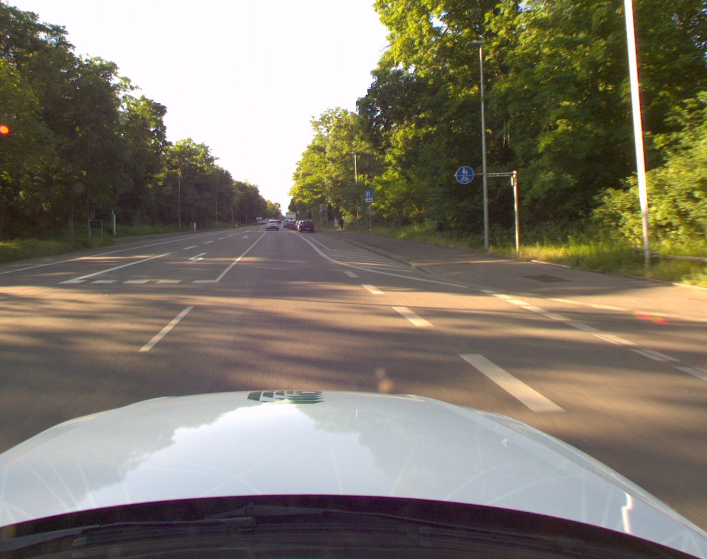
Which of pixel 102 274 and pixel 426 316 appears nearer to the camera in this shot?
pixel 426 316

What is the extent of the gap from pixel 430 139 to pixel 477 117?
4.79 m

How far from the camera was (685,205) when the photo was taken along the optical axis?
46.0 feet

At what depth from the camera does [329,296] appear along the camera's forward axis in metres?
9.23

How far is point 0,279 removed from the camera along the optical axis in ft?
38.2

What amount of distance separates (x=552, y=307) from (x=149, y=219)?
6479 cm

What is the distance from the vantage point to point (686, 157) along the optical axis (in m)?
13.5

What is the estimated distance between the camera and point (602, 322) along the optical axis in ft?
24.8

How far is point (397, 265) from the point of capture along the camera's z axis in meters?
16.3

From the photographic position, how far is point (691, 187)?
45.3 feet

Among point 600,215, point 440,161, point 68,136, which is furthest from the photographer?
point 68,136

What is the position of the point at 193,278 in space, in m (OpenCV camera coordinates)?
(-4.23, 0.01, 11.56)

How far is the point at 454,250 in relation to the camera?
68.2 feet

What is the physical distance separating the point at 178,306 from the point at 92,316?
144 cm

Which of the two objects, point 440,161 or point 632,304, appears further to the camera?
point 440,161

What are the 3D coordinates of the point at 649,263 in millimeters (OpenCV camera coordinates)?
(6677, -459, 11864)

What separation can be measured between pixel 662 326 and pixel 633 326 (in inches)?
14.2

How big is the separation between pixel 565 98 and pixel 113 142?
2280 cm

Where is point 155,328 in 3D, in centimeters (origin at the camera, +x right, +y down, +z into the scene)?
(-285, 70, 629)

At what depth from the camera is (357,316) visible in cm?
748

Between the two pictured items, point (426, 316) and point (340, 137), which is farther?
point (340, 137)

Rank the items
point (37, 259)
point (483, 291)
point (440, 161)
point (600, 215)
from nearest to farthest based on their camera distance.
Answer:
point (483, 291) < point (600, 215) < point (37, 259) < point (440, 161)

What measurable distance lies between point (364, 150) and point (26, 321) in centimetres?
5203
